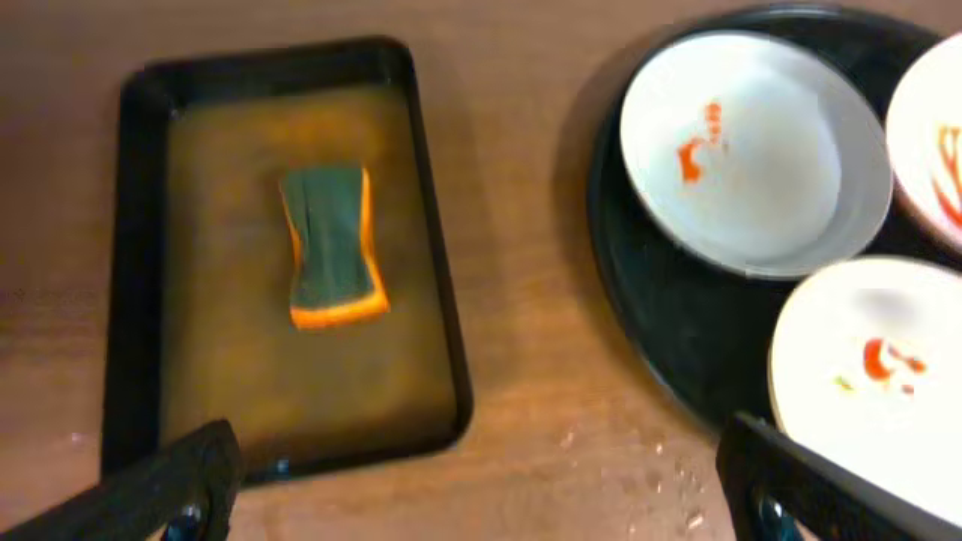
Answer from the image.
Operator: Which sideways direction is away from the white plate at column 753, row 137 for the gripper, left or right?
Robot: left
Operator: Which way does the white plate at column 753, row 137 have to go in the picture to reach the black tray at column 696, row 313? Up or down?
Robot: down
Operator: Quick check: is the black tray at column 696, row 313 left or right of the hand in the frame?
Robot: right
